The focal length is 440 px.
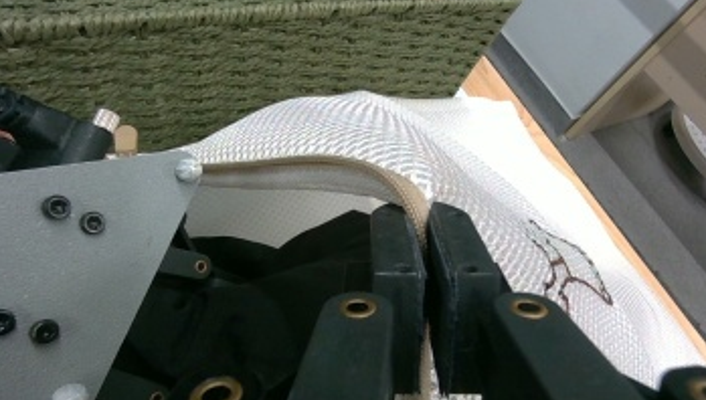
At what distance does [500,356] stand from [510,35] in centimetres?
164.5

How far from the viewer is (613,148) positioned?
148.6 centimetres

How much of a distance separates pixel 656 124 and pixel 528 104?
587 millimetres

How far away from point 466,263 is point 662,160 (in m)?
1.822

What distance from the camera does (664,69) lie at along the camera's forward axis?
1.171 meters

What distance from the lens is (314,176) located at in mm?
147

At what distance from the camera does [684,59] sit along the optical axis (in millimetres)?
1126

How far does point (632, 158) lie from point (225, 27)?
1.626m

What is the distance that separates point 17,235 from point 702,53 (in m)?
1.450

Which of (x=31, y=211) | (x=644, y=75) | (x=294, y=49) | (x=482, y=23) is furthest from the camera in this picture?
(x=644, y=75)

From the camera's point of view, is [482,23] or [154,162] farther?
[482,23]

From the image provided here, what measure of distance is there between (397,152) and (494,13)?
0.236 metres

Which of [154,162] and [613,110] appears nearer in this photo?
[154,162]

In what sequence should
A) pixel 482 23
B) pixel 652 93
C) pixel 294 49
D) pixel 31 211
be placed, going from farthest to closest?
pixel 652 93
pixel 482 23
pixel 294 49
pixel 31 211

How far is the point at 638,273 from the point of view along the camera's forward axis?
0.380 m

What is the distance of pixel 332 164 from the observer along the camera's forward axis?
0.137 m

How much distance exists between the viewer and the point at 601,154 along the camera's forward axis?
4.760 ft

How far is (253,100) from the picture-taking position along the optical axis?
0.294 metres

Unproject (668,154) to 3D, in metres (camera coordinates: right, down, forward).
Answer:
(1.163, -0.168, 1.551)

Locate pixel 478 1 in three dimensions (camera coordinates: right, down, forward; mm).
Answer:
(90, -142, 311)

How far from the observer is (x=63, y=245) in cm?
8.6

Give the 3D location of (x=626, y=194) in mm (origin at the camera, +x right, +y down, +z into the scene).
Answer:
(886, -17, 1374)

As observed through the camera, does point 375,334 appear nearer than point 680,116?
Yes
